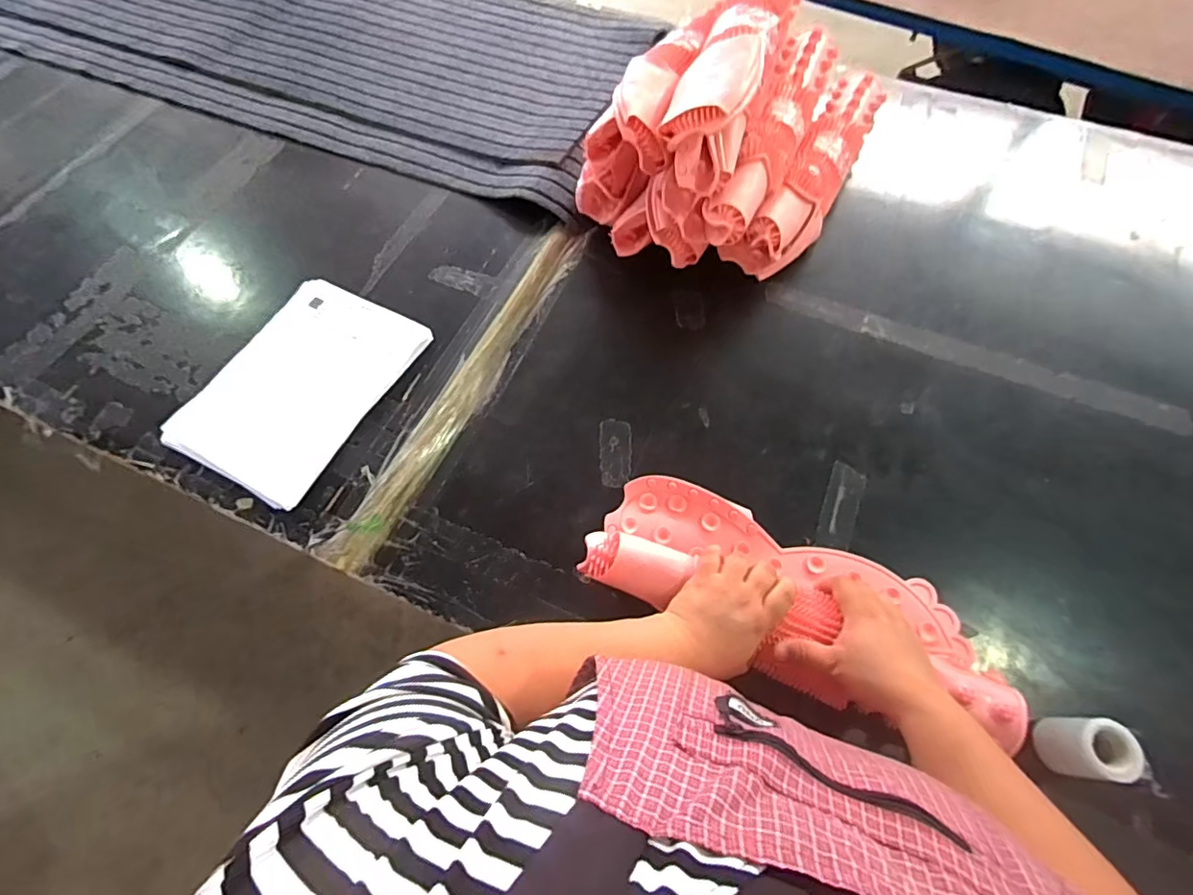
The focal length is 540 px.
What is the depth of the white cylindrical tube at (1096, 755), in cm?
50.7
